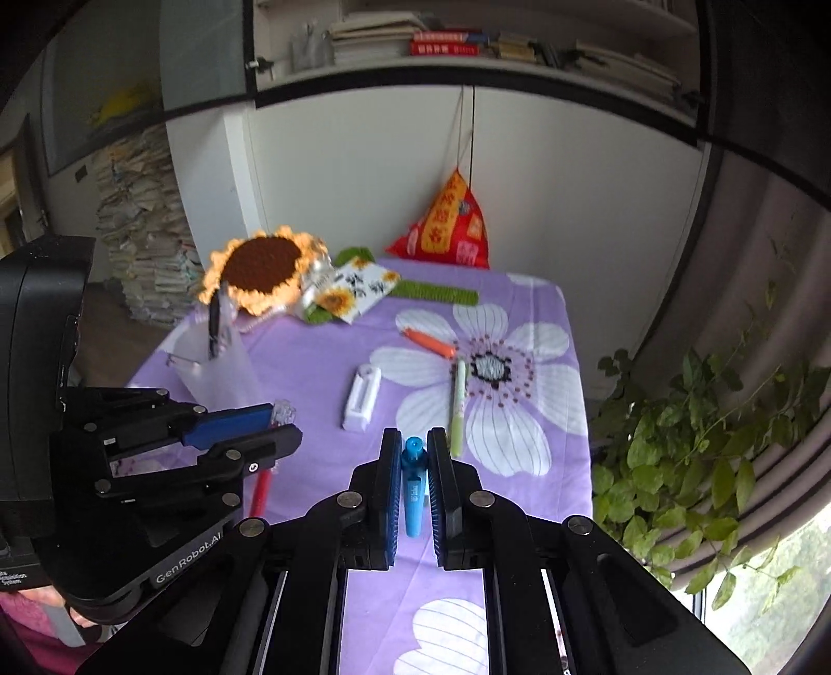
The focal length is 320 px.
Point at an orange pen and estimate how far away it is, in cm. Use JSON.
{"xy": [440, 348], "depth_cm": 36.4}
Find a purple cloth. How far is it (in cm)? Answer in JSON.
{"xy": [416, 617], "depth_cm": 17.5}
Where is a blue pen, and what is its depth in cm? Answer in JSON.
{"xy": [414, 458], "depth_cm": 11.7}
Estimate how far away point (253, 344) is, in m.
0.384
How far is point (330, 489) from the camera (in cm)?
25.2
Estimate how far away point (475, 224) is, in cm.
52.6
